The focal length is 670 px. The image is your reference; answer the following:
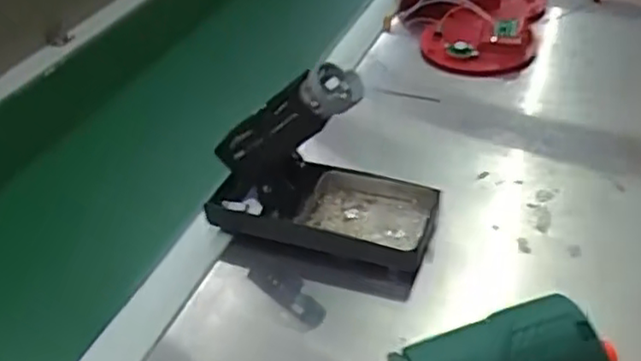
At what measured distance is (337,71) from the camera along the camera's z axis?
46.0 cm

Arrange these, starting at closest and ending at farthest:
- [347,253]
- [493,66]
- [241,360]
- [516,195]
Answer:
1. [347,253]
2. [516,195]
3. [241,360]
4. [493,66]

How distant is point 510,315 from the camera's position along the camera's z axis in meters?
0.301

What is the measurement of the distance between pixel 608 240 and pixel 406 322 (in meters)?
0.163

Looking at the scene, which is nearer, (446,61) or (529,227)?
(529,227)

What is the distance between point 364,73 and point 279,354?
30.5cm

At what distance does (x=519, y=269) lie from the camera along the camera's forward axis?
48.6 cm

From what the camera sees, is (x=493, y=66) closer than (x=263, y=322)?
No

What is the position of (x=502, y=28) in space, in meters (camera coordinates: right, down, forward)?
(0.200, -0.167, 0.743)

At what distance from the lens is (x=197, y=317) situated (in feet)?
1.937

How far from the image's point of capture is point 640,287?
18.26 inches

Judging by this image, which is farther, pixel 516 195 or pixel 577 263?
pixel 516 195

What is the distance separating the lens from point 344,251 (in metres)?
0.481

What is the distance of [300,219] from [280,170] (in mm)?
42

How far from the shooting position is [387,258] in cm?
47.0

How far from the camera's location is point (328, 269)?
1.624 feet

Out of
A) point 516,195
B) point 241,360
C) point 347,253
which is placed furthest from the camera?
point 241,360

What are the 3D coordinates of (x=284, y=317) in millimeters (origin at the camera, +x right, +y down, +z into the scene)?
(-32, 120, 588)

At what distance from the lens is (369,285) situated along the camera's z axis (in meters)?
0.487

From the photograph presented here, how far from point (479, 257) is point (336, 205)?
116 millimetres

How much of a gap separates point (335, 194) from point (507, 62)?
289mm

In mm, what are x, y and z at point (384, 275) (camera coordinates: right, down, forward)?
(45, 67, 477)

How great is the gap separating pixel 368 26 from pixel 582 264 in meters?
0.503
